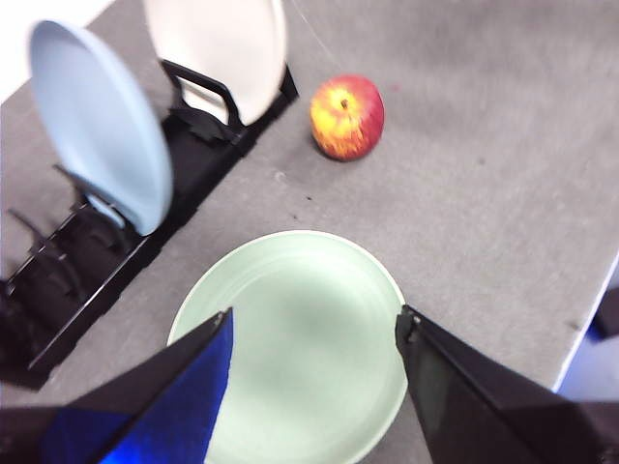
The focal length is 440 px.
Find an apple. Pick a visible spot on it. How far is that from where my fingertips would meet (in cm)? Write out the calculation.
Where the fingertips would meet: at (316, 321), depth ≈ 13.3 cm
Apple: at (346, 110), depth ≈ 39.2 cm
Forward = object depth - fingertip depth = 39.2 - 13.3 = 25.9 cm
Right of the fingertips ≈ 2.7 cm
Down from the fingertips ≈ -13.6 cm
Distance = sqrt(forward^2 + right^2 + down^2) = sqrt(25.9^2 + 2.7^2 + (-13.6)^2) = 29.4 cm
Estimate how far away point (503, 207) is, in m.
0.38
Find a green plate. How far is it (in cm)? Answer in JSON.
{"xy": [314, 395], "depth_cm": 33.8}
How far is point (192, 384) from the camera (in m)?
0.10
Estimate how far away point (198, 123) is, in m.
0.49
